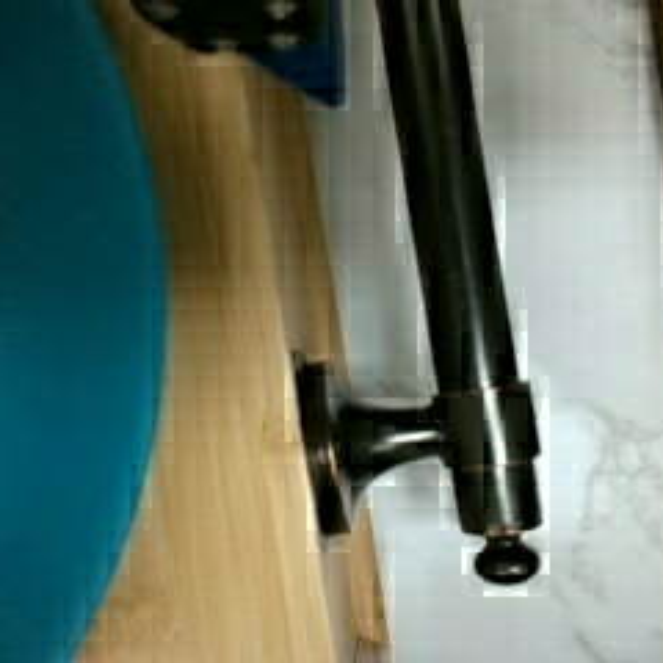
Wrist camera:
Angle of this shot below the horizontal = 84 deg
